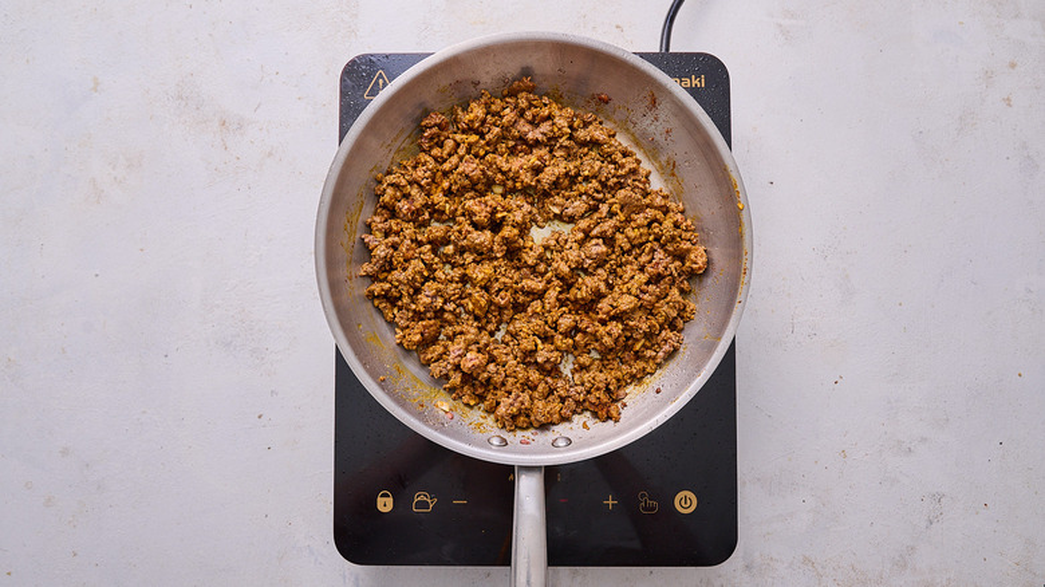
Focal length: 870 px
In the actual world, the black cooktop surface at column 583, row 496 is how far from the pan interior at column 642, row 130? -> 25.8 cm
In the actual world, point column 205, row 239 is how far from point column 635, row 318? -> 33.4 cm
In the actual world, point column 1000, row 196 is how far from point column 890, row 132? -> 10.1 cm
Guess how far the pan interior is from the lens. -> 60.8 cm
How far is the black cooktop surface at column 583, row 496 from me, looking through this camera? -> 60.1 cm
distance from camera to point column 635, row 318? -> 58.3 cm
